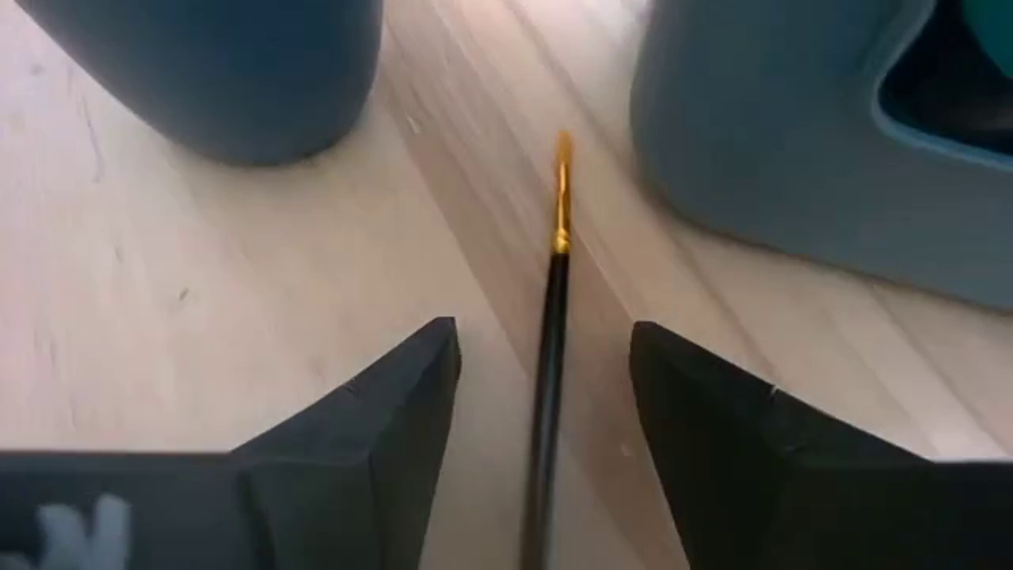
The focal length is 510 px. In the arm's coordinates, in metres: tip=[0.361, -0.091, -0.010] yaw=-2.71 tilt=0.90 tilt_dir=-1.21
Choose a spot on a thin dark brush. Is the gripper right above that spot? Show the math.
Thin dark brush: at (551, 342)
Going straight down, the gripper lands at: (552, 374)
Error right in the image ≈ -0.001 m
Error up in the image ≈ 0.006 m
Image right, in the arm's axes = (cos(yaw), sin(yaw)) = (cos(-2.71), sin(-2.71)) = (-0.908, -0.418)
Image up, in the arm's axes = (-sin(yaw), cos(yaw)) = (0.418, -0.908)
Move = error right × image right + error up × image up = -0.001 × (-0.908, -0.418) + 0.006 × (0.418, -0.908) = (0.003, -0.005) m
Goal = tip + move = (0.361, -0.091) + (0.003, -0.005) = (0.364, -0.096) m
Length of the move = √(0.003² + (-0.005)²) = 0.006 m
Lined up (within 0.02 m)? 0.006 < 0.02, so yes
